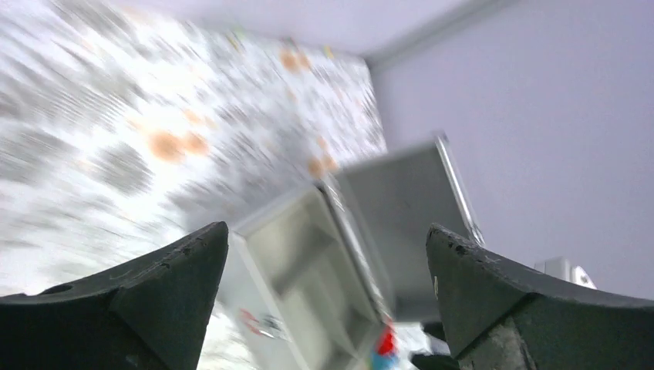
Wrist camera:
Of the two, point (119, 132) and point (542, 139), the farther is point (542, 139).
Between point (450, 38) and point (21, 57), the distance is 69 cm.
Point (119, 132) and point (402, 152) are 34 cm apart.
Point (402, 152) is at a depth of 41 cm.
The depth of point (21, 57) is 34 cm.
